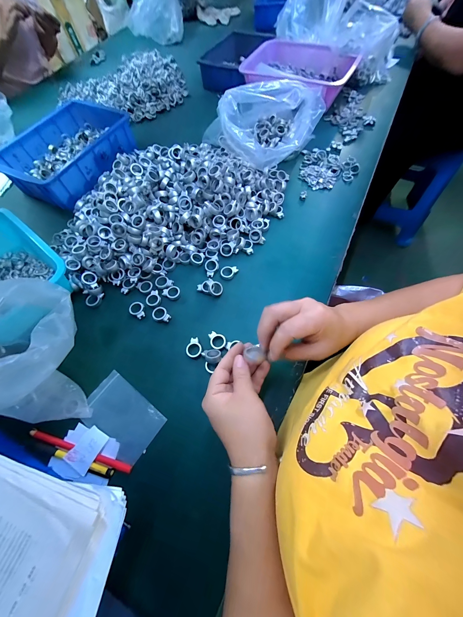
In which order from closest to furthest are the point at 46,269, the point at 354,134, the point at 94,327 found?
the point at 94,327 → the point at 46,269 → the point at 354,134

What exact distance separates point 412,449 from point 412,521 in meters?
0.043

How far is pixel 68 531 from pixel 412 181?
1.885m

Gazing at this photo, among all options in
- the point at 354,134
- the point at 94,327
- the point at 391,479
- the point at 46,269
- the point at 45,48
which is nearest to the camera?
the point at 391,479

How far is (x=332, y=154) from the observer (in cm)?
56.8

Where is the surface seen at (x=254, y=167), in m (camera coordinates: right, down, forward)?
(0.054, -0.335, 0.537)

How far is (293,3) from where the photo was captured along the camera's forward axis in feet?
2.280

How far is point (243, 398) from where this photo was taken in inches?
8.96

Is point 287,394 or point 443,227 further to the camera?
point 443,227

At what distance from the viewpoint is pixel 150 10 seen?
0.870 meters

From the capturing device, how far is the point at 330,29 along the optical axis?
25.44 inches

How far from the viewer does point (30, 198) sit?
585 millimetres

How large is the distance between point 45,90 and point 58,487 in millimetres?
1199

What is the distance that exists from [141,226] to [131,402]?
12.47 inches

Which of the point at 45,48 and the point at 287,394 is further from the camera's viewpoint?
the point at 45,48

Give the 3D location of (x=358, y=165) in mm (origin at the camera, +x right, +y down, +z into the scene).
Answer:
(300, -339, 538)

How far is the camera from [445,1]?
0.694 metres

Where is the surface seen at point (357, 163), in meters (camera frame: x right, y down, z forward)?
(0.302, -0.348, 0.543)

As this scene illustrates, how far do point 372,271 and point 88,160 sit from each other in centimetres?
136.0

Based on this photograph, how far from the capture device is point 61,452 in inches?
12.67

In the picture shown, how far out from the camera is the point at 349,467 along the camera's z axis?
6.03 inches

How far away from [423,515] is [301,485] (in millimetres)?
74

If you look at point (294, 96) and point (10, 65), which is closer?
point (294, 96)
